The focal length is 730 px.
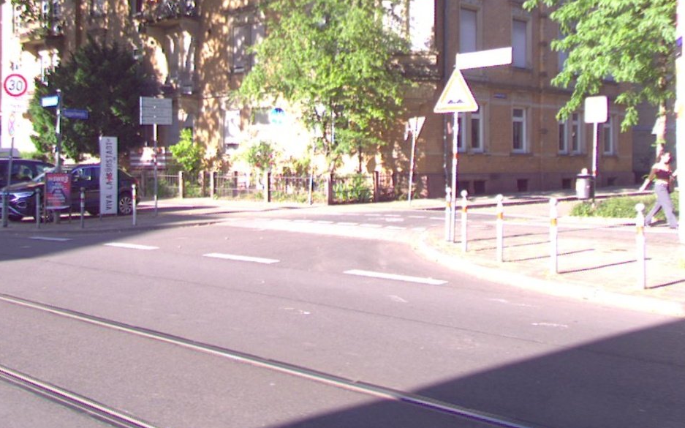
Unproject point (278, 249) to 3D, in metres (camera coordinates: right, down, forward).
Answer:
(-1.15, 0.61, 13.12)

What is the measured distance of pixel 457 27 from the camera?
90.9 feet

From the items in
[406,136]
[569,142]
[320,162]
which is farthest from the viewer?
[569,142]

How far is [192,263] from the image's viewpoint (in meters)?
11.2

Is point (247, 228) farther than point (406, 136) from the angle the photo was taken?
No

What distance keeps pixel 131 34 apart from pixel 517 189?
20.7 meters

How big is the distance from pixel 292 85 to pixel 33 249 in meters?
12.3

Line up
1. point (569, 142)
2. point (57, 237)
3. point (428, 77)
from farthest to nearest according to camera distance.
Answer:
1. point (569, 142)
2. point (428, 77)
3. point (57, 237)

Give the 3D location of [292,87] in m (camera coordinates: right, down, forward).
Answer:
(-1.67, -4.09, 24.00)

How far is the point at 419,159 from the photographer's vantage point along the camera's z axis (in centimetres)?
2686

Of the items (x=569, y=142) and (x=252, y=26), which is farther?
(x=569, y=142)

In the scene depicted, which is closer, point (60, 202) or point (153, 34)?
point (60, 202)

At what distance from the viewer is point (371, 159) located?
27178 millimetres

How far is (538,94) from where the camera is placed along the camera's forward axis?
31.2 meters

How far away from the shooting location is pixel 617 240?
1364 cm

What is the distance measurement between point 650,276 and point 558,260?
1.74 metres

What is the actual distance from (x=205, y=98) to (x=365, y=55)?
11.3m

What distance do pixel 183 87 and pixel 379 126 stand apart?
12.0m

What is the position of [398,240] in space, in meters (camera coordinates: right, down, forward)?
(1.07, 0.49, 14.39)

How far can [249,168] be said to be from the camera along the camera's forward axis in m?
27.9

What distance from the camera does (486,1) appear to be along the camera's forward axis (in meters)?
29.0

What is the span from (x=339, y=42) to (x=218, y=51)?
10602 millimetres

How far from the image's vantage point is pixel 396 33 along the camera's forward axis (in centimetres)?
2606
